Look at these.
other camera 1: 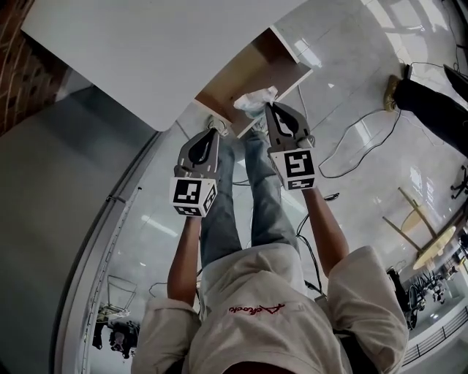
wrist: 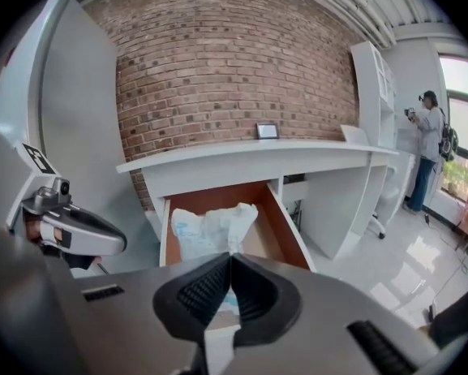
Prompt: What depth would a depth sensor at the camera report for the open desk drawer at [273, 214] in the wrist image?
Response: about 0.341m

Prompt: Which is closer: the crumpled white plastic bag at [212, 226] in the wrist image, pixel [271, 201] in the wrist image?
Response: the crumpled white plastic bag at [212, 226] in the wrist image

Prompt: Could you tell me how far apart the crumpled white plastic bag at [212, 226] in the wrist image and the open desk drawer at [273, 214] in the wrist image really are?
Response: about 0.262m

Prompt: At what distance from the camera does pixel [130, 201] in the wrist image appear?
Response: about 0.600m

